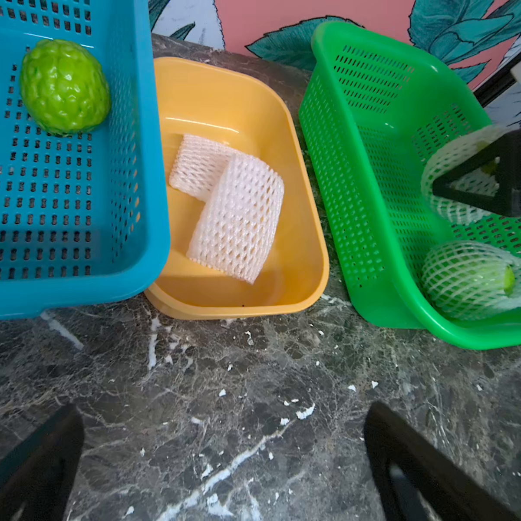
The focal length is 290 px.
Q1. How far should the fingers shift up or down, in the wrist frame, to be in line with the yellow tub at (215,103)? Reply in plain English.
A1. 3.1in up.

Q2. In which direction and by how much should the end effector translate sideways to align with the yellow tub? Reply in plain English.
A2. About 0.2in to the left.

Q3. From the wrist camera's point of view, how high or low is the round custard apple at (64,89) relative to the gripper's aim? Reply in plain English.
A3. Nudge it 3.6in up.

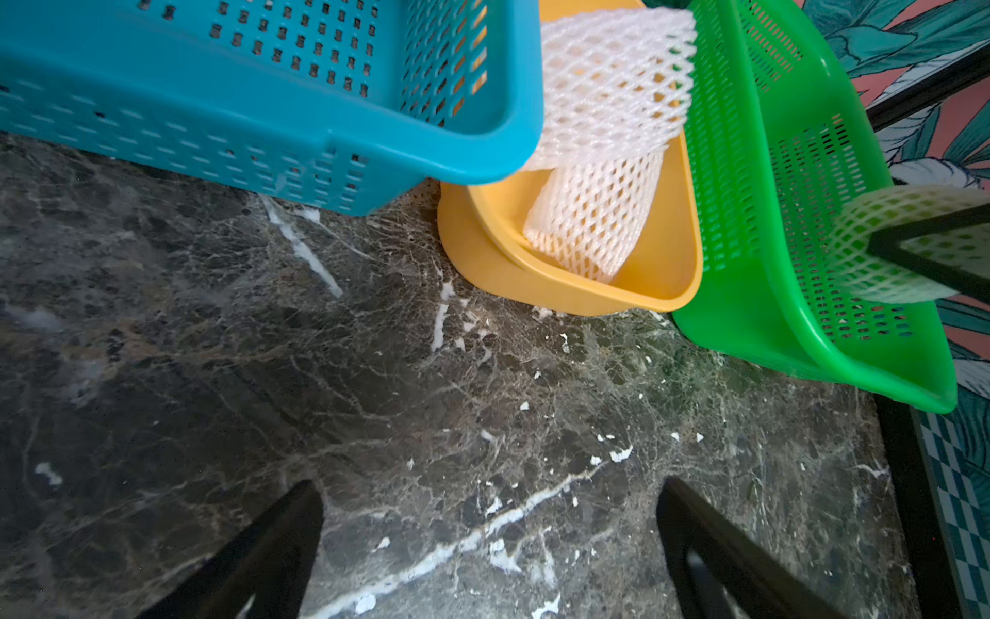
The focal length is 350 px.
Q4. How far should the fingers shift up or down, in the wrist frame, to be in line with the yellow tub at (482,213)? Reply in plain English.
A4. 2.1in up.

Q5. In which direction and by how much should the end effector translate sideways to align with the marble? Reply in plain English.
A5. About 4.5in to the left.

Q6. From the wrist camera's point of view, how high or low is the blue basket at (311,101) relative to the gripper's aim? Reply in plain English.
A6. Nudge it 3.5in up.

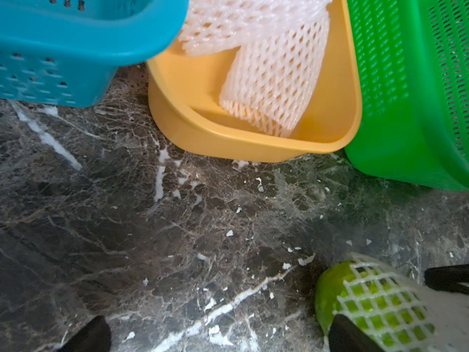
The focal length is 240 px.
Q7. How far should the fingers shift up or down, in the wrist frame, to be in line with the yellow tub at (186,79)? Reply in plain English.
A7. 3.0in up.

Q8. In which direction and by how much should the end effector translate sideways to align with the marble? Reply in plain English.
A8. About 1.7in to the left.

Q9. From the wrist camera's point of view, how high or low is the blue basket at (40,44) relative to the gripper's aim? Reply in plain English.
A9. Nudge it 3.6in up.

